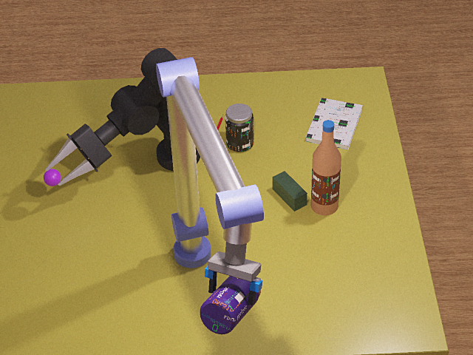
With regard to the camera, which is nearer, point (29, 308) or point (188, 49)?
point (29, 308)

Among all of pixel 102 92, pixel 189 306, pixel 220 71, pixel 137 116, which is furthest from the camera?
pixel 220 71

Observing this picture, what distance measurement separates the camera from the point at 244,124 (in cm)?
283.4

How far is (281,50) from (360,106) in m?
1.560

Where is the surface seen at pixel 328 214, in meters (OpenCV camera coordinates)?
(0.252, 0.102, 2.720)

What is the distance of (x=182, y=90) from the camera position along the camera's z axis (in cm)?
213.5

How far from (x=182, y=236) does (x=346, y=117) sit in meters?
0.737

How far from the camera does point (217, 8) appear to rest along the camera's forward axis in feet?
15.663

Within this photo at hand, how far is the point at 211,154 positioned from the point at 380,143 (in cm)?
100.3

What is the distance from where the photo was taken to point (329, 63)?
4.445 m

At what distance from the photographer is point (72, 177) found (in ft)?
8.852

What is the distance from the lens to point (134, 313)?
2.500 m

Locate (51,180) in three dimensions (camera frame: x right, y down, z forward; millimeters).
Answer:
(-496, 7, 2660)

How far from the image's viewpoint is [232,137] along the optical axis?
2.871m

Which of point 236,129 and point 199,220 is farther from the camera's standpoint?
point 236,129

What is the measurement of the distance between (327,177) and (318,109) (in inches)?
17.57

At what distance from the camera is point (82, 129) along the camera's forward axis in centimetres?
267.6
